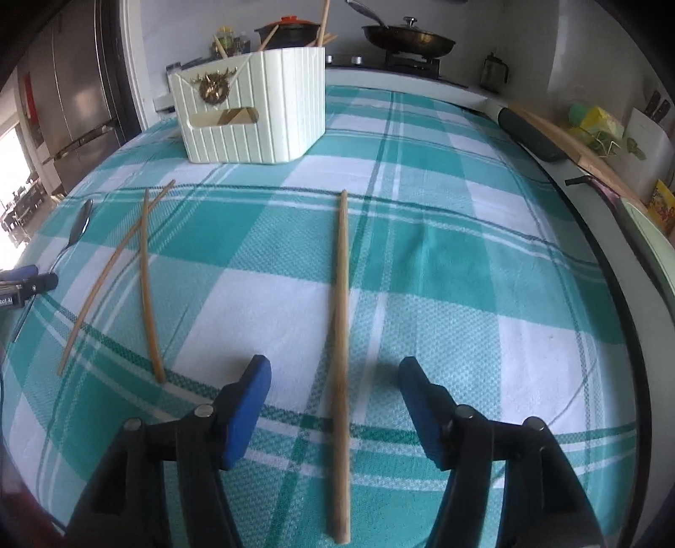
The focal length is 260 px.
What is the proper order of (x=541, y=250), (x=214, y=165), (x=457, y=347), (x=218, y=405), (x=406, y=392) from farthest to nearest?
(x=214, y=165)
(x=541, y=250)
(x=457, y=347)
(x=406, y=392)
(x=218, y=405)

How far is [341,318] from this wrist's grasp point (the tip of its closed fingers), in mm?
24

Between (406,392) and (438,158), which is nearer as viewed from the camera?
(406,392)

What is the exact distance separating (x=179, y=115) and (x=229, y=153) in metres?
0.085

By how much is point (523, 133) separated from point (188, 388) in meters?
0.572

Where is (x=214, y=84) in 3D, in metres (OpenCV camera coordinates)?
(-0.114, -0.200, 0.169)

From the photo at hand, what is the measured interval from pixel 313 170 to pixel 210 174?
0.114m

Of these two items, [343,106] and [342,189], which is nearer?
[342,189]

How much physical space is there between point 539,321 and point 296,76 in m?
0.285

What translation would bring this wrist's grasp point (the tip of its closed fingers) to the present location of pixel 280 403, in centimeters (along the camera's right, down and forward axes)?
(-2.5, 1.6, -1.8)

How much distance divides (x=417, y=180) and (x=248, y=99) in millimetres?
181

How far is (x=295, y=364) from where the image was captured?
0.123 m

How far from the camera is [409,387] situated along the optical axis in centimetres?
9.9

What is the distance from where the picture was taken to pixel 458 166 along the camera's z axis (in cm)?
25.4

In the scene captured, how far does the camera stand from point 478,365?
12.0cm

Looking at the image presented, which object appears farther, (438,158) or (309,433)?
(438,158)

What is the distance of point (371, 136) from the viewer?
11.58 inches

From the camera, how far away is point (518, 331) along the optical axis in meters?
0.130

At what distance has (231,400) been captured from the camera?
0.080 meters

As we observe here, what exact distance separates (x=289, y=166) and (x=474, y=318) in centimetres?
21.8

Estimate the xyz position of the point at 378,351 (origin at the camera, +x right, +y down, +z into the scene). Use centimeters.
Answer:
(2.3, 3.0, 12.7)

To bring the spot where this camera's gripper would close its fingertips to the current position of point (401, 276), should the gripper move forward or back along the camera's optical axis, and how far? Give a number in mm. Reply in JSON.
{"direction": "forward", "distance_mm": 27}

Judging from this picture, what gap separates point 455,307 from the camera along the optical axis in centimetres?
14.2

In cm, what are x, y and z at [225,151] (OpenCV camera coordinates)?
(-11.8, -15.4, 23.8)

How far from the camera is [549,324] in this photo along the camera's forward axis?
0.132 m

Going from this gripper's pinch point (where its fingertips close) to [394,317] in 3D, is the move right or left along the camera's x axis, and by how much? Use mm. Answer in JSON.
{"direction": "right", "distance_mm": 33}

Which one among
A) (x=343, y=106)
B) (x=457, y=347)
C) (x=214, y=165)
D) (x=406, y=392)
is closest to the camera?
(x=406, y=392)
